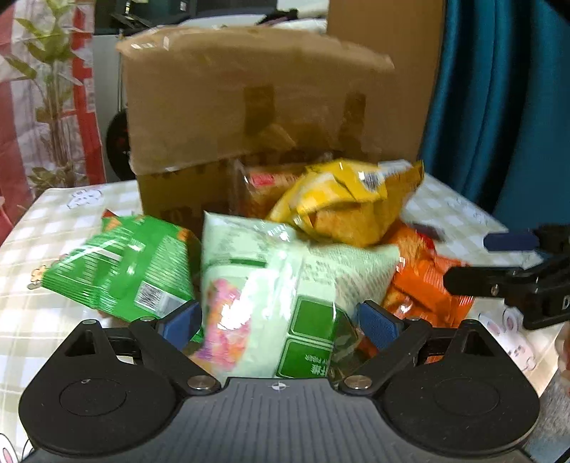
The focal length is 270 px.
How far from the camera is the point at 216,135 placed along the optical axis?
0.748 ft

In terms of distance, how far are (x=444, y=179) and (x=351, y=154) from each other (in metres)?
0.533

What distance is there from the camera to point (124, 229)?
0.604 feet

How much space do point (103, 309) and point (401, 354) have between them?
0.178 metres

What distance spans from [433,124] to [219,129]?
0.646 m

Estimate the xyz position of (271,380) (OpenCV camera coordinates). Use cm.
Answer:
(-0.3, 3.6, 6.2)

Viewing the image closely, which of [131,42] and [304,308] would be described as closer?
[304,308]

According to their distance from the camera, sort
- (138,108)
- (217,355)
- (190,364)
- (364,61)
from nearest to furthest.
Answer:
(190,364) < (217,355) < (138,108) < (364,61)

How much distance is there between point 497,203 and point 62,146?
1.383m

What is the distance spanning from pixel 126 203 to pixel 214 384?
417mm

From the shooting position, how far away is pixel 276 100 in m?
0.229

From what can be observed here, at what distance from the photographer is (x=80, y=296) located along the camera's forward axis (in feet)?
0.483

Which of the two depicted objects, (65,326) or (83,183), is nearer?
(65,326)

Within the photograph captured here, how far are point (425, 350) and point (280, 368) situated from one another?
0.205 ft

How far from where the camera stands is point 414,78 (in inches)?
22.06

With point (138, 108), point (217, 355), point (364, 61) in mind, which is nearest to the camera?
point (217, 355)

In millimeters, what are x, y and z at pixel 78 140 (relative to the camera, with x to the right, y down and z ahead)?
(-797, -396, 754)

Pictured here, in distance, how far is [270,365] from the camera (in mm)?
109

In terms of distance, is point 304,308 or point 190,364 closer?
point 190,364

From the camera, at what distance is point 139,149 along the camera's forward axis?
8.16 inches

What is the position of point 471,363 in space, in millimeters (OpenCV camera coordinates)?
(55, 36, 58)

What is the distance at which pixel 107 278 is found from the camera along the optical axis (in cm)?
15.9

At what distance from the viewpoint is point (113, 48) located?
1.003 meters
